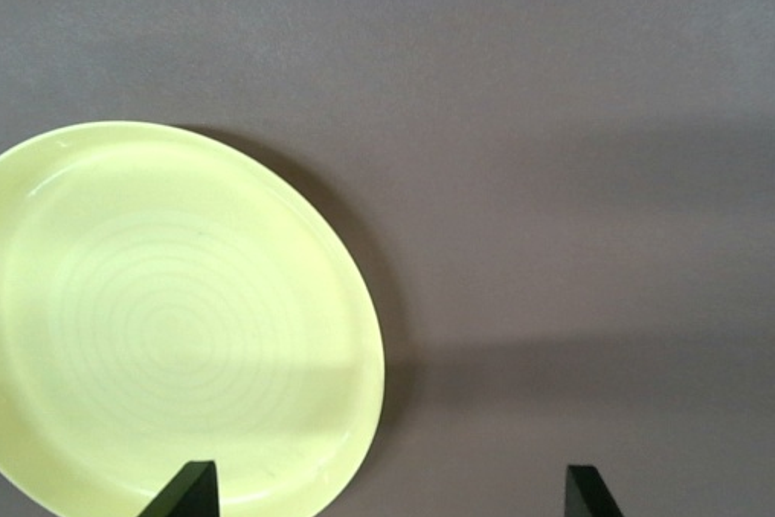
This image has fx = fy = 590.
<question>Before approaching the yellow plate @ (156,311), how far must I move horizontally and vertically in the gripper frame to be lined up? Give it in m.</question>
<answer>0.105 m left, then 0.031 m up.</answer>
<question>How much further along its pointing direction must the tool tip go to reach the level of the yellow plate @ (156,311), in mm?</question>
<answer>84 mm.</answer>
